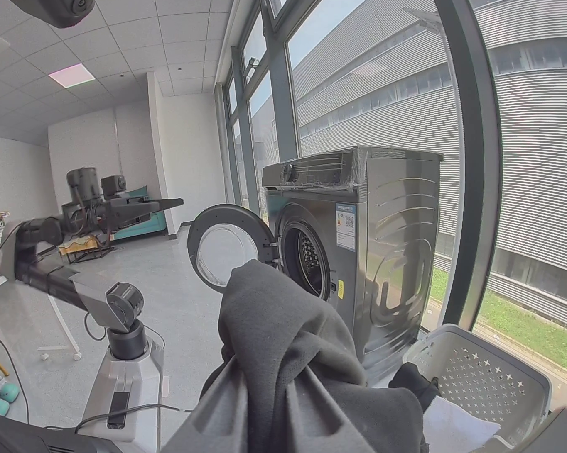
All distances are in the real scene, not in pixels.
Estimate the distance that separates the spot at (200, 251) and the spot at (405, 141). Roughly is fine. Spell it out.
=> four feet
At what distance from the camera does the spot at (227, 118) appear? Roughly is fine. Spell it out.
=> fourteen feet
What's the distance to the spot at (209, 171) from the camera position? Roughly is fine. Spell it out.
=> fifteen feet
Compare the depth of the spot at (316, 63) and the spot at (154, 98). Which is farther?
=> the spot at (154, 98)
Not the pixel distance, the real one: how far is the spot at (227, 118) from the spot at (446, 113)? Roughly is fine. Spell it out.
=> fourteen feet
